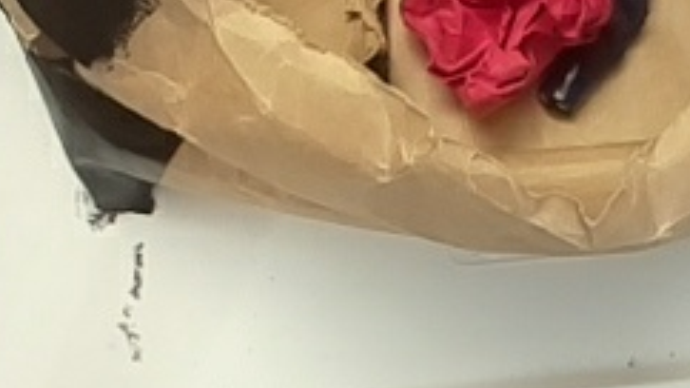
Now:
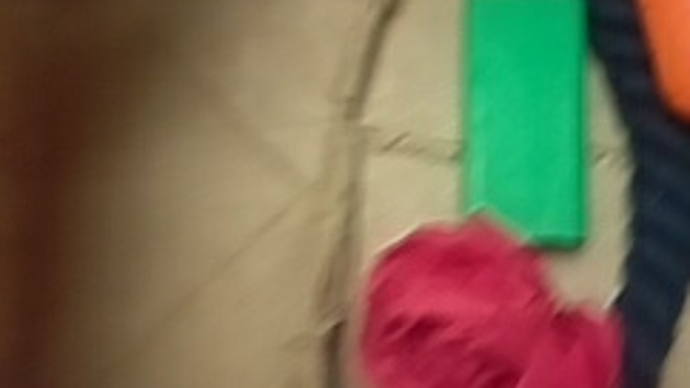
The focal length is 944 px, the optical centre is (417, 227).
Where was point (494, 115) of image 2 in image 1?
out of view
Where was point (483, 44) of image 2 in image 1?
out of view
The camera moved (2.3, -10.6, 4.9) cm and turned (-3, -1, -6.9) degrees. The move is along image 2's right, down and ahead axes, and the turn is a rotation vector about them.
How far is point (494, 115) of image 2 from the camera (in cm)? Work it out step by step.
In image 1: out of view, so can't triangulate
Estimated depth ≈ 22.8 cm
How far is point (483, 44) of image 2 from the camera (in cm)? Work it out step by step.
In image 1: out of view, so can't triangulate
Estimated depth ≈ 22.9 cm
